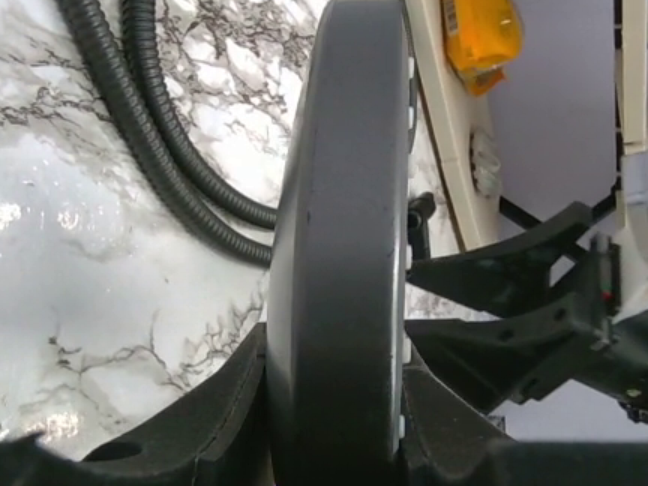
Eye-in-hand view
From the viewpoint of this photo, point x=468, y=11 is 25.2 inches away.
The photo places point x=296, y=378 at a depth of 2.8 inches.
Point x=501, y=21 is more remote from the camera than point x=182, y=374 by 13.8 inches.
Point x=231, y=162 has a depth from the camera of 13.3 inches.
Measured in 3D, the distance from point x=246, y=329 to point x=296, y=378 is 11.0 inches.
Point x=501, y=21 lies at a distance from point x=231, y=162 of about 17.3 inches.
